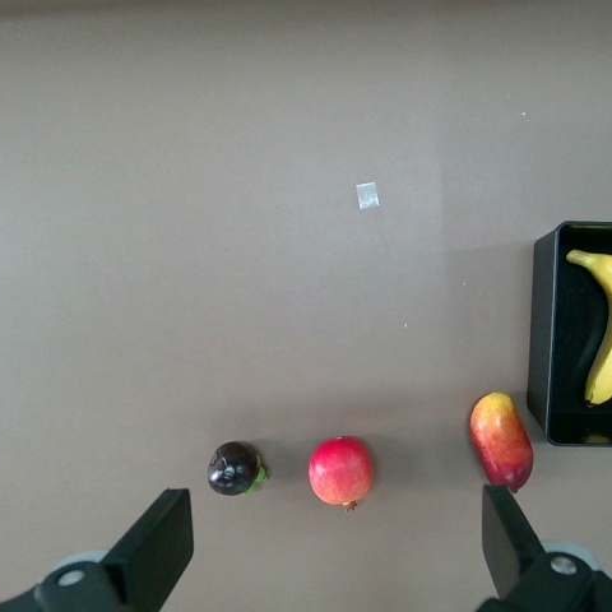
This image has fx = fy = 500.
- As the camera sees it, on which side, left or right, is the small dark purple fruit at (236, 468) free to be touched without a sideways swipe also catching the pomegranate?
- left
- If the pomegranate started tipping sideways toward the small dark purple fruit at (236, 468), which side of the pomegranate, right or left as the camera sees it, would need a brace?
- left
